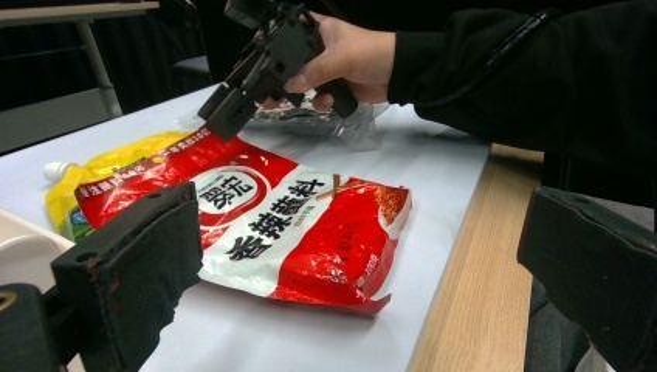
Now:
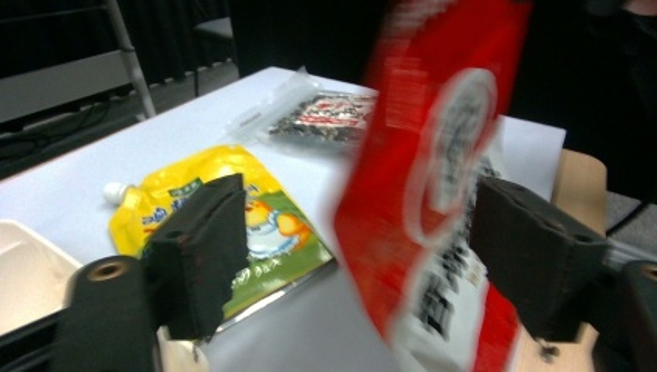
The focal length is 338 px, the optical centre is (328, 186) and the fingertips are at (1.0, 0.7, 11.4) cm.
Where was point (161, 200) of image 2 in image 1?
[103, 175]
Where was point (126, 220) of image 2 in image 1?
[63, 192]
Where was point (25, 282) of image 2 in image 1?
out of view
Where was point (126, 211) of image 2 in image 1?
[64, 185]
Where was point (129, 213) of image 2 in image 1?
[67, 186]
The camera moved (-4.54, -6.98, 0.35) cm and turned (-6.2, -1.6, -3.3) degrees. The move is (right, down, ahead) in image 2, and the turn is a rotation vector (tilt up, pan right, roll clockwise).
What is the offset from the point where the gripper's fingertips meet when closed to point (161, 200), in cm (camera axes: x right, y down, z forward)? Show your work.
Same point in image 1: (103, 175)
Lens distortion: small
With the camera's turn undone = (103, 175) rotated by (6.2, 1.6, 3.3) degrees = (116, 126)
Parallax in y = 126 - 200 = -74 px
Pixels from centre = 126 - 186 = -60 px
Depth = (focal length * move down - pixels from centre * move ahead) / parallax = (338 * (-6.98) - (-60) * 0.35) / (-74) = (-2359.24 - (-21)) / (-74) = -2338.24 / (-74) = 31.6 cm
Right of the camera = (x - centre x) * depth / focal length = (161 - 328) * 31.6 / 338 = -15.6 cm
Down from the camera = (y - centre y) * depth / focal length = (200 - 186) * 31.6 / 338 = 1.3 cm
Offset = (right, down, depth) - fingertips = (-15.6, 1.3, 31.6) - (1.0, 0.7, 11.4) = (-16.6, 0.6, 20.2) cm
Is that point where the fingertips would close? no
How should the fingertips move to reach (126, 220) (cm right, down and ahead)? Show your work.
Same point in image 1: (63, 192)
Lens distortion: small
With the camera's turn undone = (63, 192) rotated by (6.2, 1.6, 3.3) degrees = (77, 141)
Parallax in y = 141 - 220 = -79 px
Pixels from centre = 141 - 186 = -45 px
Depth = (focal length * move down - pixels from centre * move ahead) / parallax = (338 * (-6.98) - (-45) * 0.35) / (-79) = (-2359.24 - (-15.75)) / (-79) = -2343.49 / (-79) = 29.7 cm
Right of the camera ≈ -18.0 cm
Down from the camera ≈ 3.0 cm
Offset = (right, down, depth) - fingertips = (-18.0, 3.0, 29.7) - (1.0, 0.7, 11.4) = (-19.0, 2.3, 18.3) cm
Is that point where the fingertips would close? no
